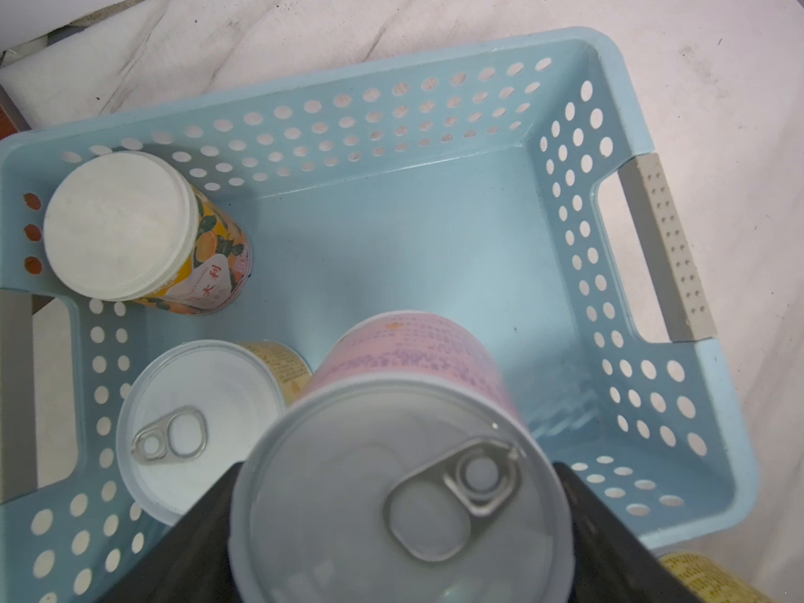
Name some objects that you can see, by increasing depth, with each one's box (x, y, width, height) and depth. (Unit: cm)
yellow can with white lid: [43, 151, 210, 163], 15.9 cm
tin can with pull tab: [116, 340, 194, 185], 16.2 cm

